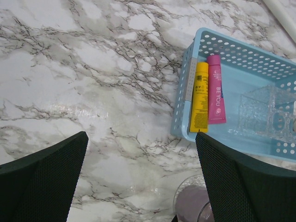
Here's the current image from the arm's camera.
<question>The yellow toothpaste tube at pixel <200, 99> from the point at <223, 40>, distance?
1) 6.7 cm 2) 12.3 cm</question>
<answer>2</answer>
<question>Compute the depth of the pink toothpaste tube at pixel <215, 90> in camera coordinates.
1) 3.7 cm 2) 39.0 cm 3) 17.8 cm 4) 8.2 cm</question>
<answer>2</answer>
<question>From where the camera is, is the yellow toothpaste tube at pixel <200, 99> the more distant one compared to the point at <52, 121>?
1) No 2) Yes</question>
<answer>2</answer>
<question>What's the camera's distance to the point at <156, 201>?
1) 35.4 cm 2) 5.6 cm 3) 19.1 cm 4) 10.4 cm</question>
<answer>1</answer>
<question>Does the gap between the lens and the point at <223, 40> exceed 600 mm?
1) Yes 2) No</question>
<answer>2</answer>
